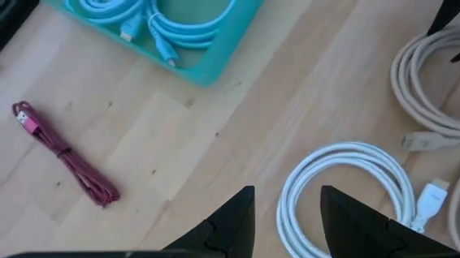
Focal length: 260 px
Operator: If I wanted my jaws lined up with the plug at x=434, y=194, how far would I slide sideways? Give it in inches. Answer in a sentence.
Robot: The horizontal offset in the image from the tool tip to the plug at x=434, y=194 is 6.3 in to the right.
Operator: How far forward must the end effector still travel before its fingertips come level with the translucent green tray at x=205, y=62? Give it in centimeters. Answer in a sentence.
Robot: To be level with the translucent green tray at x=205, y=62, the gripper must still advance 19.3 cm.
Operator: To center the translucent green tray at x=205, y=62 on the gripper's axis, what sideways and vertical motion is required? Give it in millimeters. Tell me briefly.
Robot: Go 70 mm to the left and 47 mm up.
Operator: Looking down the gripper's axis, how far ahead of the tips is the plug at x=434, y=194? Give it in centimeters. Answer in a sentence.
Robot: Moving straight along its axis, the tool tip reaches the level of the plug at x=434, y=194 after 13.2 cm.
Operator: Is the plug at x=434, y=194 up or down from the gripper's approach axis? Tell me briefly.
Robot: It's down.
